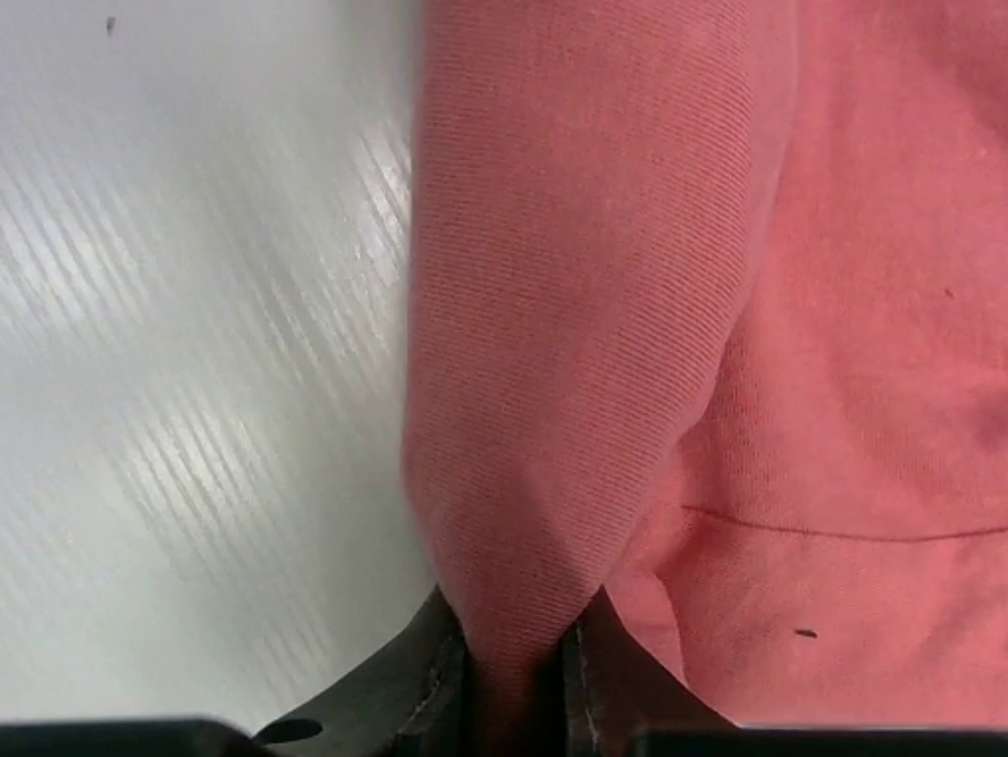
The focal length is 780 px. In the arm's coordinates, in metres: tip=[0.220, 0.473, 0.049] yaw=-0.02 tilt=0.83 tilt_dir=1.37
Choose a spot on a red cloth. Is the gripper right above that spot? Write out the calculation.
Red cloth: at (797, 311)
Spot straight below the gripper: (512, 564)
Error right in the image ≈ 0.052 m
Error up in the image ≈ 0.051 m
Image right, in the arm's axes = (cos(yaw), sin(yaw)) = (cos(-0.02), sin(-0.02)) = (1.000, -0.020)
Image up, in the arm's axes = (-sin(yaw), cos(yaw)) = (0.020, 1.000)
Move = error right × image right + error up × image up = 0.052 × (1.000, -0.020) + 0.051 × (0.020, 1.000) = (0.053, 0.050) m
New position = tip + move = (0.220, 0.473) + (0.053, 0.050) = (0.273, 0.523) m
Distance to move = √(0.053² + 0.050²) = 0.073 m
Lined up (within 0.02 m)? 0.073 ≥ 0.02, so no
